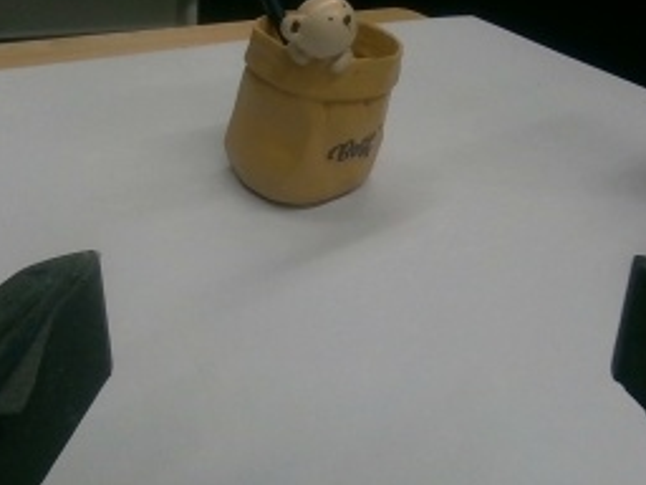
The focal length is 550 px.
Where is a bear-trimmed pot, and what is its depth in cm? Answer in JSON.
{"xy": [304, 140], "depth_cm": 25.9}
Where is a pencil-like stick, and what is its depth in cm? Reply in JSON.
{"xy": [271, 1], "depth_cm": 26.6}
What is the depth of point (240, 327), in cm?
21.5
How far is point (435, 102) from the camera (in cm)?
43.3
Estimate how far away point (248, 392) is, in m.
0.191
